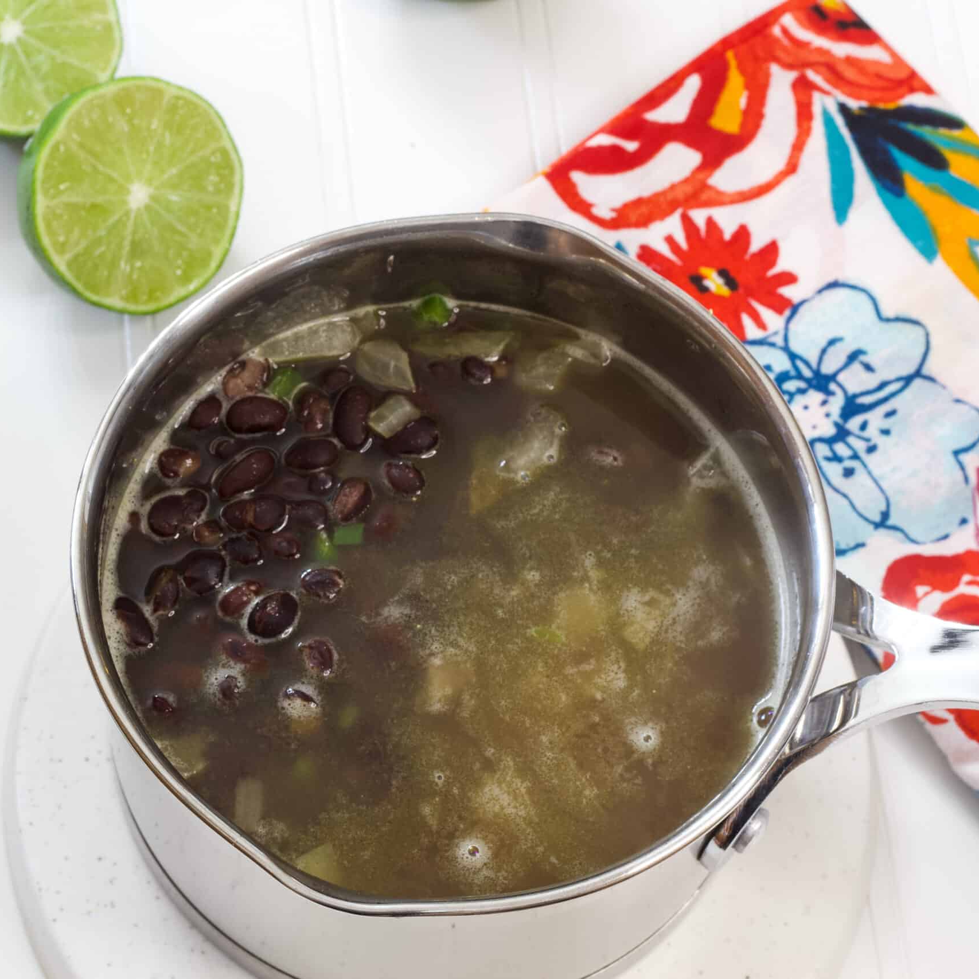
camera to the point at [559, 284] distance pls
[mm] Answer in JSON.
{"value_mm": 497}
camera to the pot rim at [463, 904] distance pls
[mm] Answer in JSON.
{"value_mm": 415}
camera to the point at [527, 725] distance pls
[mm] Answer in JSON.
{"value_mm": 474}
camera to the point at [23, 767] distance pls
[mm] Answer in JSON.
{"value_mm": 517}
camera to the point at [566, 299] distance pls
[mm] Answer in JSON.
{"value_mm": 502}
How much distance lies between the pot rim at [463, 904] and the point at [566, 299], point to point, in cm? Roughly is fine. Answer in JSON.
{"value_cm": 16}
